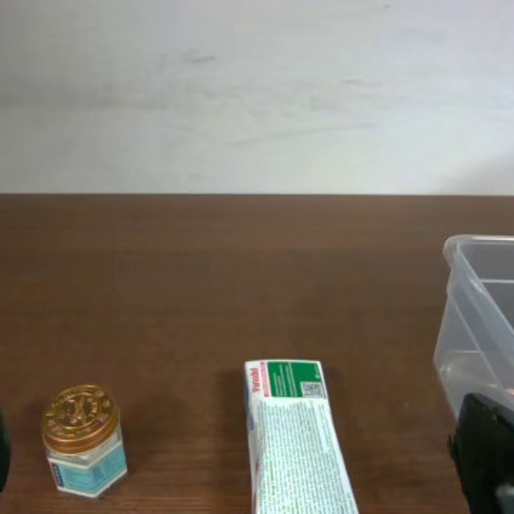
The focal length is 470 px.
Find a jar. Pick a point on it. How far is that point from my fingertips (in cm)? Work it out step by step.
Where the fingertips would meet: at (230, 422), depth ≈ 9.5 cm
Jar: at (80, 427), depth ≈ 23.9 cm
Ahead = object depth - fingertip depth = 23.9 - 9.5 = 14.4 cm
Right of the fingertips ≈ -7.9 cm
Down from the fingertips ≈ 5.4 cm
Straight-line distance = √(ahead² + right² + down²) = √(14.4² + (-7.9)² + 5.4²) = 17.3 cm
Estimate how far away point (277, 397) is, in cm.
28.2
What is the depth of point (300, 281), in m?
0.448
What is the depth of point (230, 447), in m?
0.287
